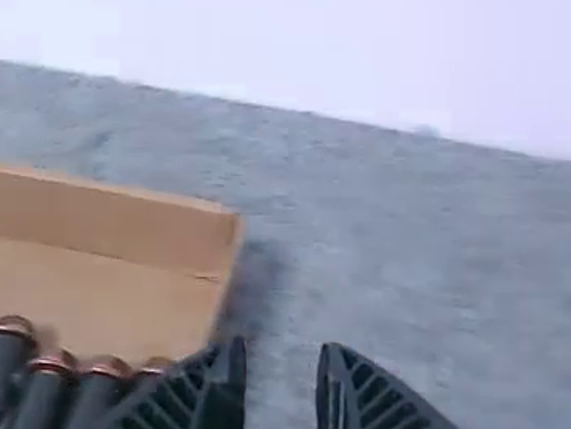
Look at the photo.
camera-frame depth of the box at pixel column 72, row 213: 314 millimeters
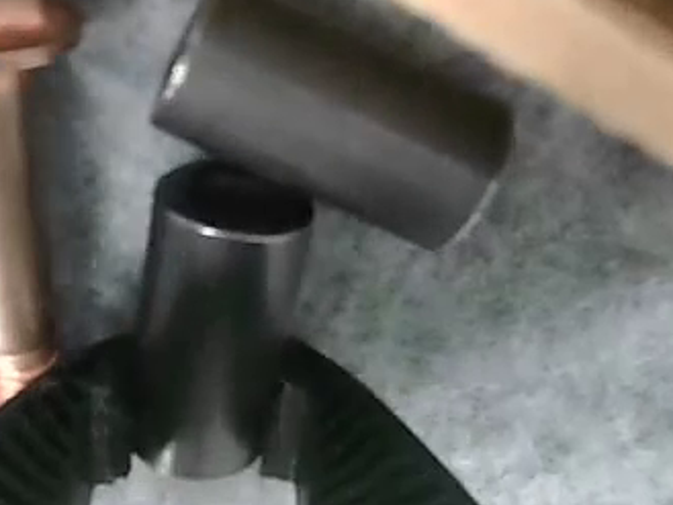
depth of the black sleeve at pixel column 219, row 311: 95 millimeters
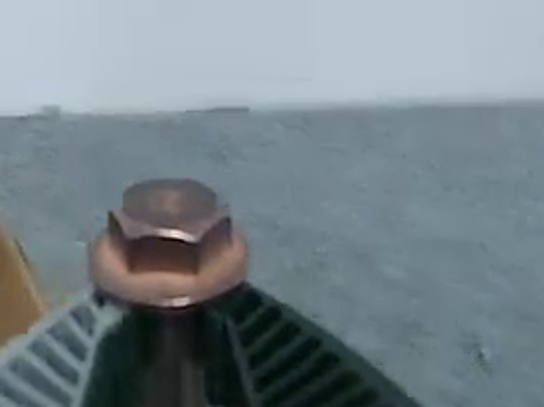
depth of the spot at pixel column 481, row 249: 504 millimeters
